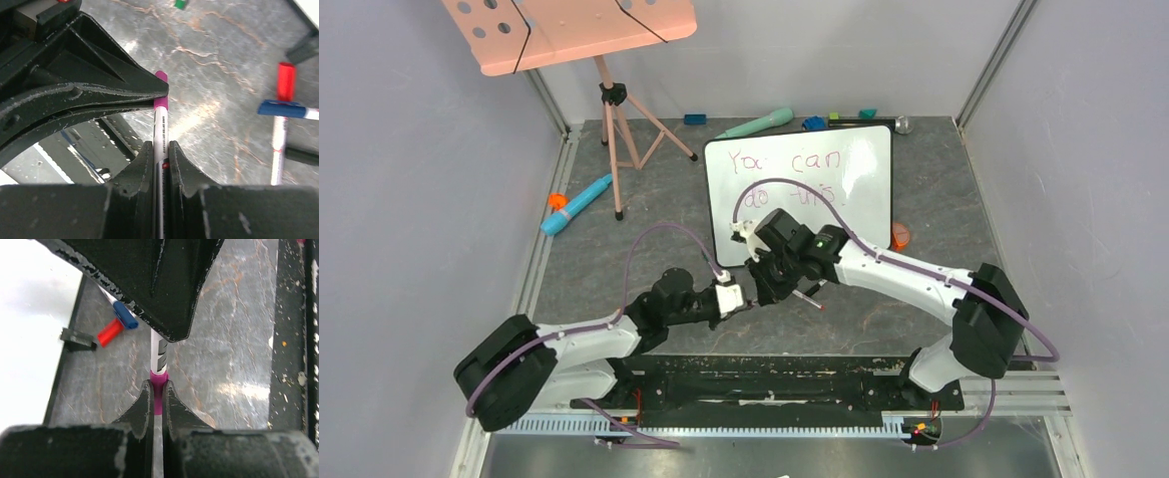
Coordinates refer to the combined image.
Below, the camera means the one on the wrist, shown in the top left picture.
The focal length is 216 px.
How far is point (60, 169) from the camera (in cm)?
34.0
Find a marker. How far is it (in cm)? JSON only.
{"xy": [160, 124], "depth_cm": 14.7}
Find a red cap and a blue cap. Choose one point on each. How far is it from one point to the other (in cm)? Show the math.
Red cap: pixel (285, 82), depth ≈ 19.5 cm
Blue cap: pixel (280, 108), depth ≈ 19.7 cm
Difference across the image ≈ 2.4 cm
Depth difference = 19.7 - 19.5 = 0.2 cm
Distance = √(difference across the image² + depth difference²) = √(2.4² + 0.2²) = 2.4 cm
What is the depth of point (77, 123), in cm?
13.6
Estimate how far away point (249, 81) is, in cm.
21.4
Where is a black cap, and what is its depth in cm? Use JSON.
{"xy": [303, 157], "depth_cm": 21.9}
